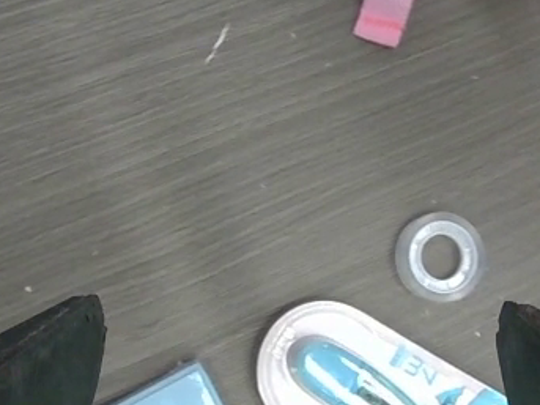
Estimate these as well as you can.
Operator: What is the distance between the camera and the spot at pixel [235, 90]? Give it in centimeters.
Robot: Maybe 37.0 cm.
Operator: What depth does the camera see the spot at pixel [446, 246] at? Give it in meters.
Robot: 0.376 m or so.
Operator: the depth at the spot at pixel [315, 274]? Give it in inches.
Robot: It's roughly 14.4 in from the lens.
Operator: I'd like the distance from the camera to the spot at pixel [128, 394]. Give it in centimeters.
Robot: Around 34.4 cm.
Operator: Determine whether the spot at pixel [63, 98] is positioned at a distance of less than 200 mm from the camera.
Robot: no
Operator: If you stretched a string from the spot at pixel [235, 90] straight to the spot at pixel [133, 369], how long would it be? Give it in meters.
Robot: I get 0.155 m.
